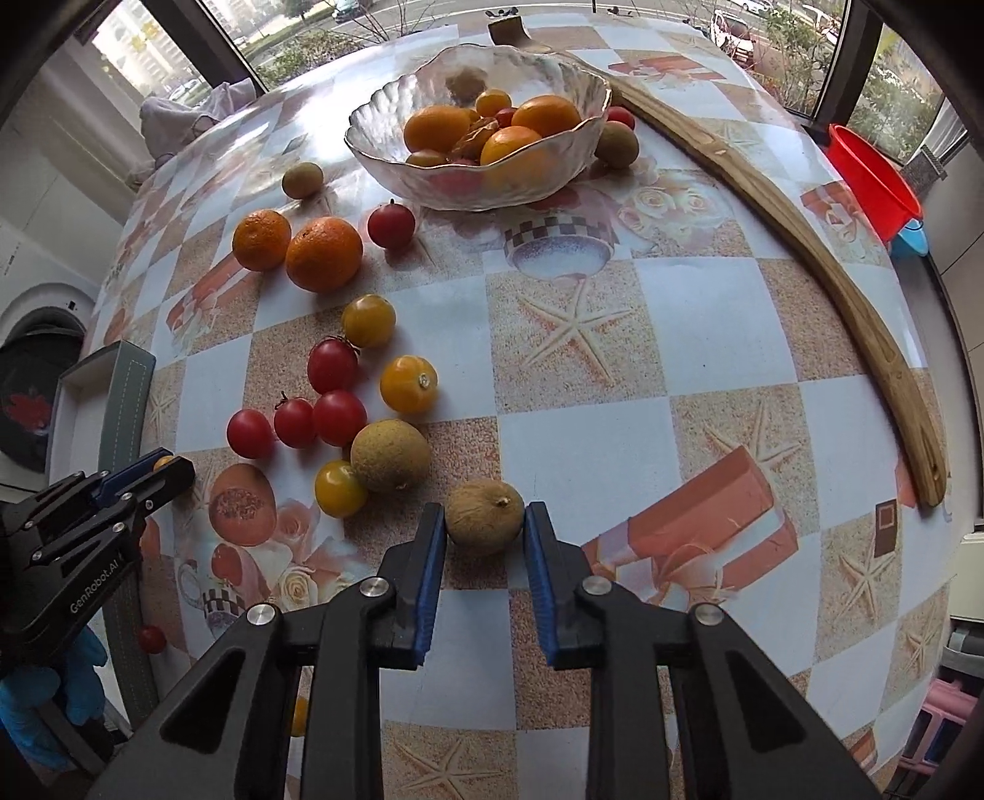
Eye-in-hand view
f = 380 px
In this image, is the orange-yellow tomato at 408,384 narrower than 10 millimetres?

No.

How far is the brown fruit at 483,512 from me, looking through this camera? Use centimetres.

About 11.1 centimetres.

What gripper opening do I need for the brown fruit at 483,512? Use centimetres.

About 2.4 centimetres.

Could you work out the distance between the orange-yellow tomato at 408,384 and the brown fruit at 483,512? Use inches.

About 2.1 inches.

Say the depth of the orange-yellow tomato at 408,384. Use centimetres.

About 13.2 centimetres.

